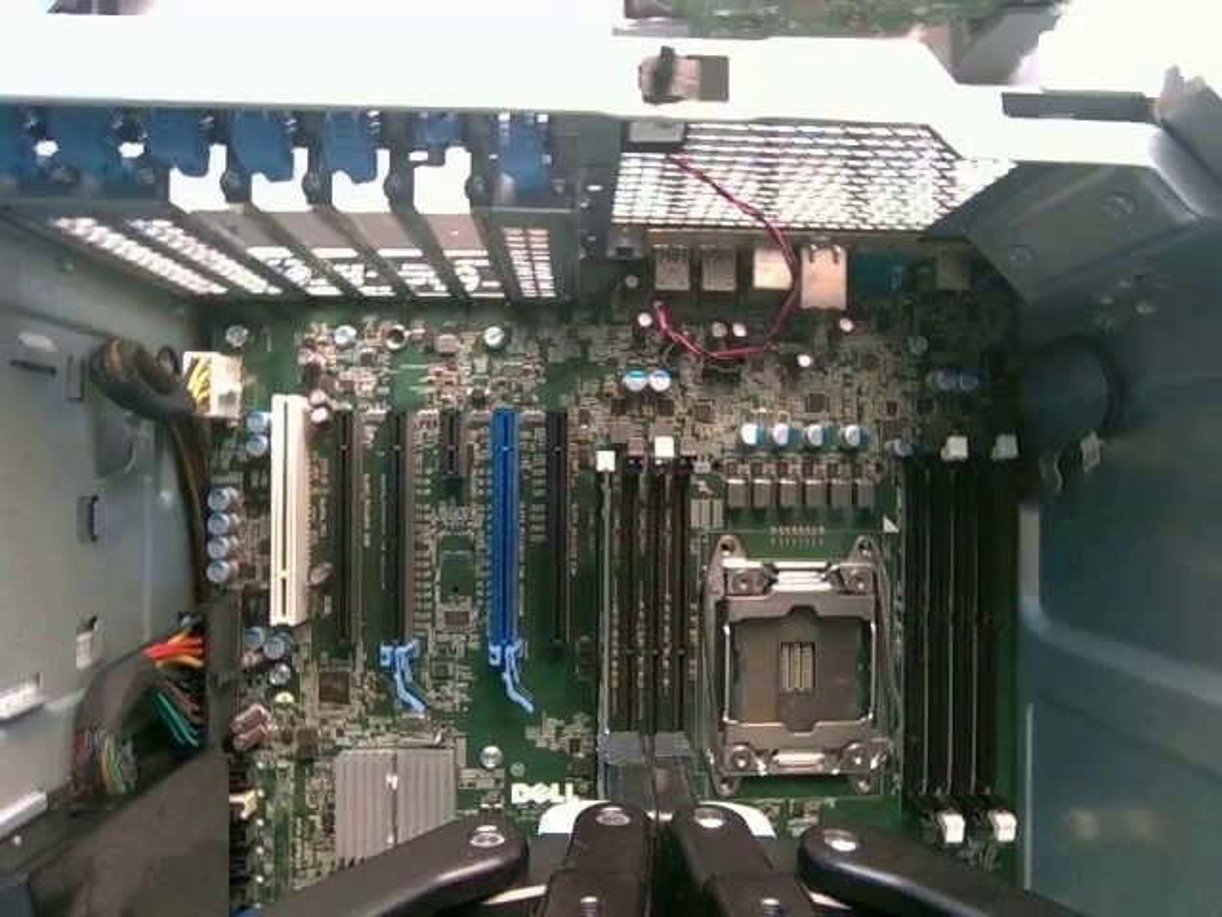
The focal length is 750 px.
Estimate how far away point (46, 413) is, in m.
0.22
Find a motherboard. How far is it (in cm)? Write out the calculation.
Position in the image: (537, 549)
Edges: (223, 591), (1011, 559)
Apparent size = sqrt((1011 - 223)^2 + (591 - 559)^2) = 789 px
Actual size: about 31.8 cm
Distance from the camera = focal length * actual size / apparent size = 750 * 31.8 / 789 = 30.2 cm
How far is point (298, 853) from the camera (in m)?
0.29
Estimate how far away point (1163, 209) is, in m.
0.18
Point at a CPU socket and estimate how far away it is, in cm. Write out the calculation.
Position in the image: (795, 629)
Edges: (798, 561), (802, 775)
Apparent size = sqrt((802 - 798)^2 + (775 - 561)^2) = 214 px
Actual size: about 8.5 cm
Distance from the camera = focal length * actual size / apparent size = 750 * 8.5 / 214 = 29.8 cm
